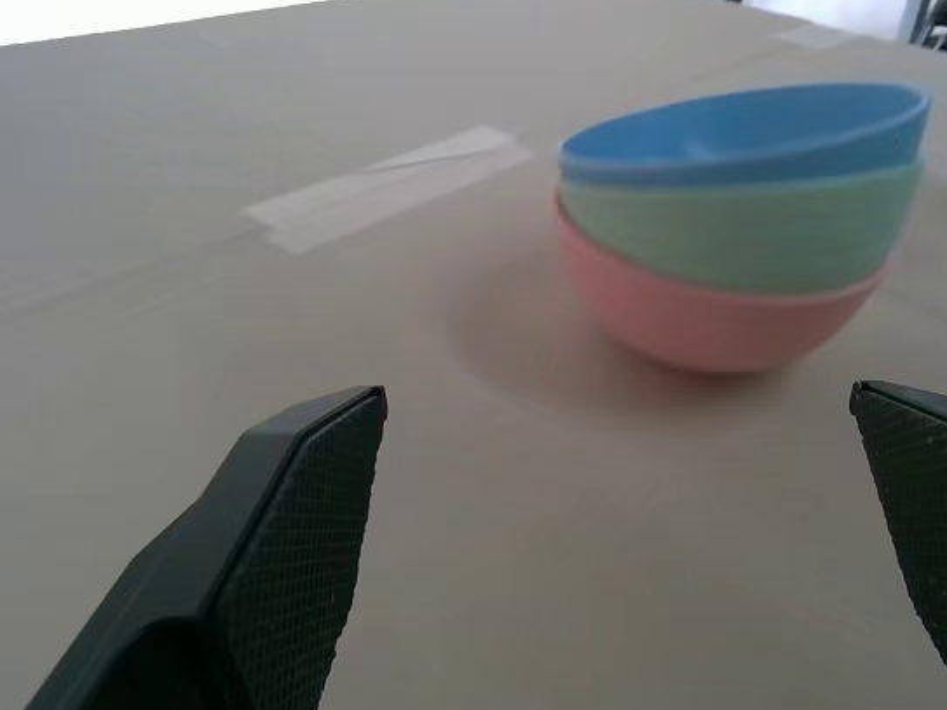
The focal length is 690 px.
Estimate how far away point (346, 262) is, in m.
0.332
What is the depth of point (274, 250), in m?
0.338
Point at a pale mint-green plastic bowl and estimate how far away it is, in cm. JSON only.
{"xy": [804, 238], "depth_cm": 21.8}
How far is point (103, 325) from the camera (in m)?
0.282
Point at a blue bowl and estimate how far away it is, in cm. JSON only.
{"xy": [874, 142], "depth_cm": 21.2}
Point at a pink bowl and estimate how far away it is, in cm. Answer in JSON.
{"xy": [625, 290], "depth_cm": 24.7}
